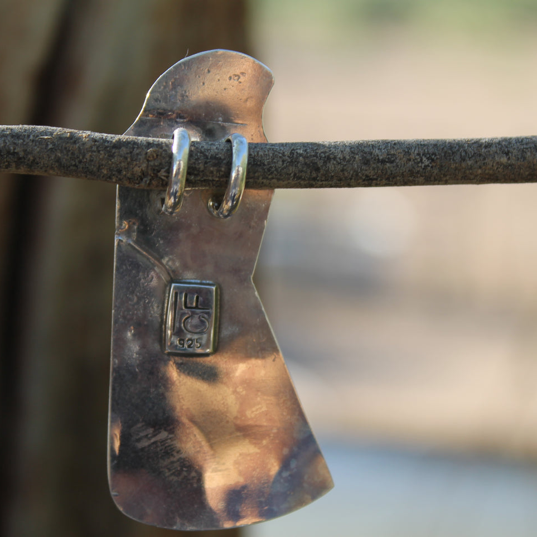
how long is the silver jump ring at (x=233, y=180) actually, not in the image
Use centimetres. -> About 1.0 cm
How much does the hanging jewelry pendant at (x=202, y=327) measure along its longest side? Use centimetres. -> About 6.4 cm
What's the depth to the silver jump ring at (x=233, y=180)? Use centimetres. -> About 10.8 cm
